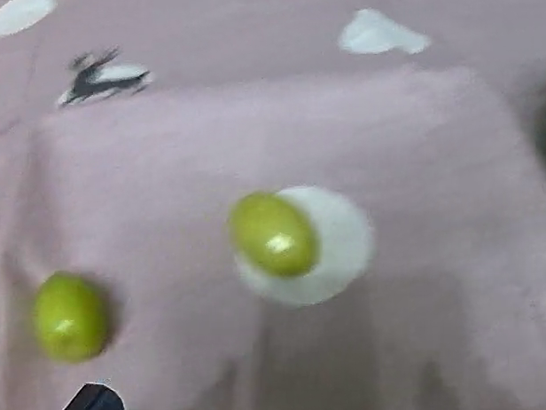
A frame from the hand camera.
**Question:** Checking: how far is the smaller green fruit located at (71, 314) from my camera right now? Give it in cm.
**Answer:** Approx. 21.1 centimeters

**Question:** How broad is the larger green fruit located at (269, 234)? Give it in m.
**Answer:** Approx. 0.048 meters

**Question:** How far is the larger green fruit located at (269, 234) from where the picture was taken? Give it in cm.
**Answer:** Approx. 24.4 centimeters

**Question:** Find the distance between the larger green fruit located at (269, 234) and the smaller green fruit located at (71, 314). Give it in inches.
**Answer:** Approx. 3.8 inches

